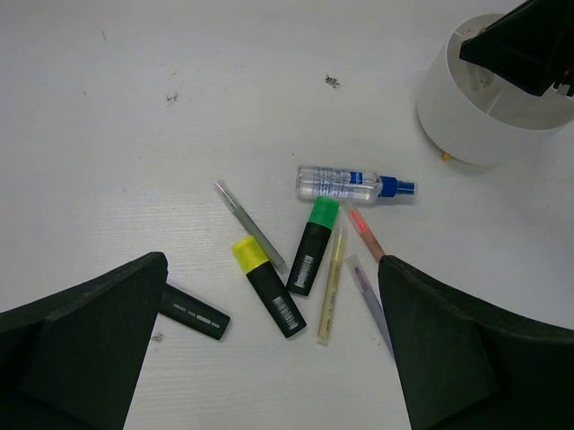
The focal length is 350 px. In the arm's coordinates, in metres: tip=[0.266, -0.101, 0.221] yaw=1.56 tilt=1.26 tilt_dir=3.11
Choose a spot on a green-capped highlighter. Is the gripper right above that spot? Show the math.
Green-capped highlighter: at (314, 242)
Spot straight below the gripper: (258, 315)
Gap right in the image ~ 0.054 m
Gap up in the image ~ 0.071 m
Image right, in the arm's axes = (cos(yaw), sin(yaw)) = (cos(1.56), sin(1.56)) = (0.011, 1.000)
Image up, in the arm's axes = (-sin(yaw), cos(yaw)) = (-1.000, 0.011)
Move = gap right * image right + gap up * image up = 0.054 * (0.011, 1.000) + 0.071 * (-1.000, 0.011) = (-0.070, 0.055) m
New position = tip + move = (0.266, -0.101) + (-0.070, 0.055) = (0.196, -0.046) m
Length of the move = sqrt((-0.070)**2 + 0.055**2) = 0.089 m
Lined up (within 0.02 m)? 0.089 >= 0.02, so no
